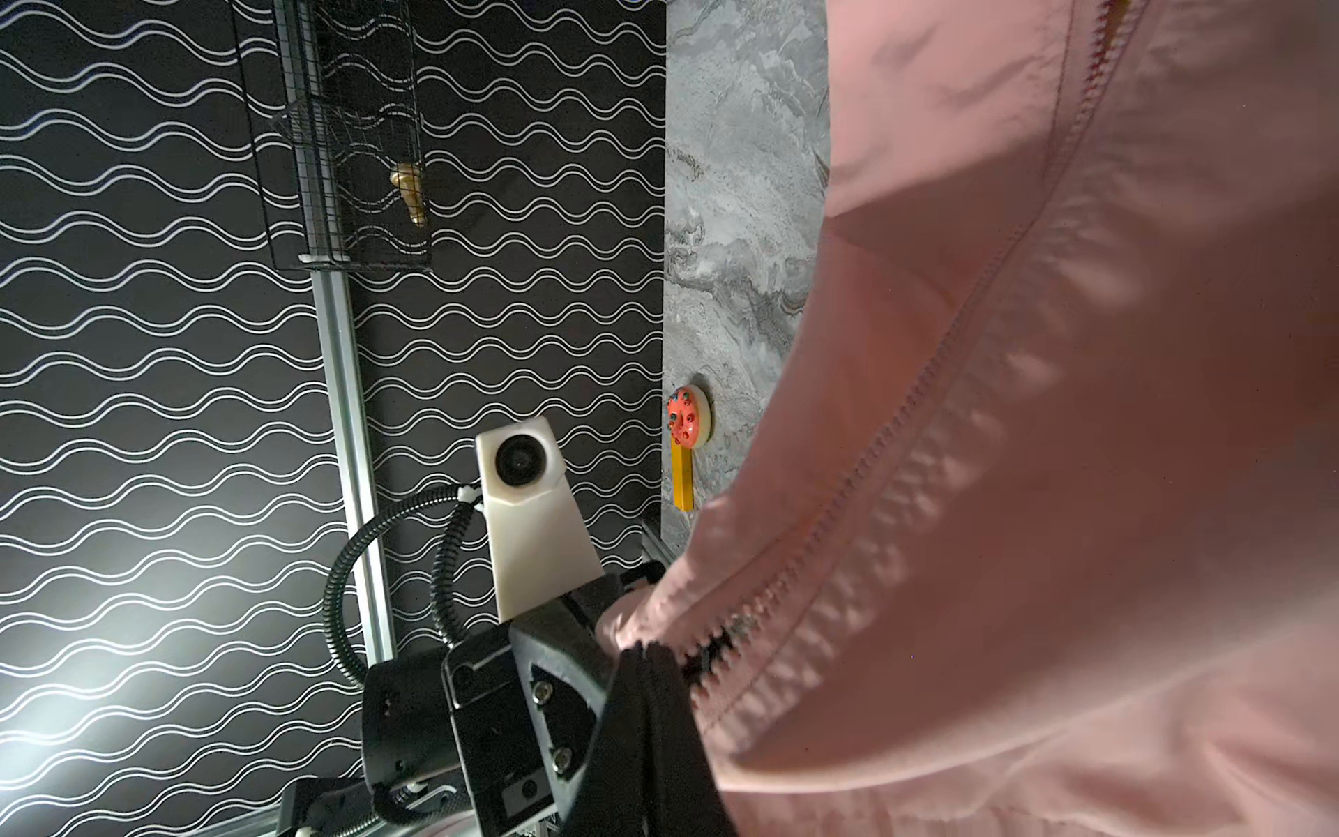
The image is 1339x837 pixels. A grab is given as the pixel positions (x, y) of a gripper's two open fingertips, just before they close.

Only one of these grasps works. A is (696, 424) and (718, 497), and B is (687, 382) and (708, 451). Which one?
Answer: B

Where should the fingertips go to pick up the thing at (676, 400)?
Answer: [[691, 374], [694, 453]]

